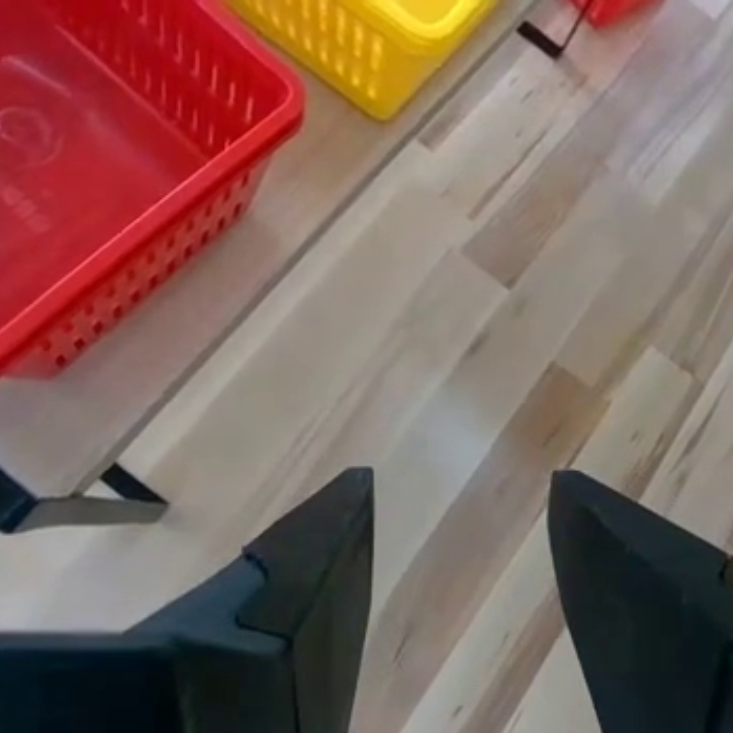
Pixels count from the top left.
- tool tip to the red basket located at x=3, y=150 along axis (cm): 13.7
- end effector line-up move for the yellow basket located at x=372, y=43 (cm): left: 2.4, up: 8.5
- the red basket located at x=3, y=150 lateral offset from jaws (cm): left: 14.5
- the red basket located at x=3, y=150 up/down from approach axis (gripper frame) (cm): up: 5.2
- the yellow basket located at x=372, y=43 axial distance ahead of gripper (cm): 14.8
